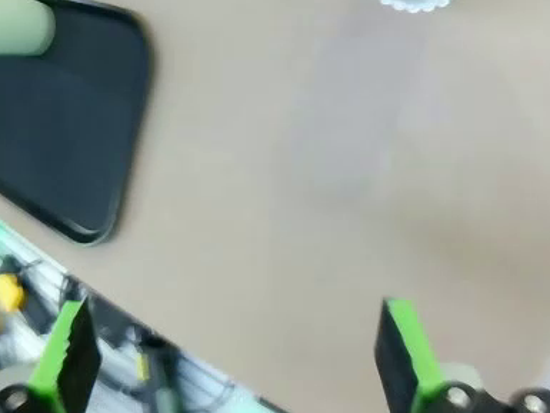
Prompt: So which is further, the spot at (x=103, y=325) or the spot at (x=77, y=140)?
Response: The farther one is the spot at (x=103, y=325).

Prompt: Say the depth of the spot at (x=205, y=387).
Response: About 70.6 centimeters from the camera.

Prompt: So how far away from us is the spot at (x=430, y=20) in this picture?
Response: Close to 37.2 centimeters.

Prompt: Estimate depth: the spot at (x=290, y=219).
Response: About 44.9 centimeters from the camera.

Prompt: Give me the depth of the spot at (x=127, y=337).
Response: The depth is 73.8 centimeters.

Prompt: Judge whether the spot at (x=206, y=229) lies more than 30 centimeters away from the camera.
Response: yes

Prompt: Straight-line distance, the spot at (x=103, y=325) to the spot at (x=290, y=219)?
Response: About 44.3 centimeters, straight-line.

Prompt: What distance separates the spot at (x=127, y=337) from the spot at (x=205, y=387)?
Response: 13.9 centimeters

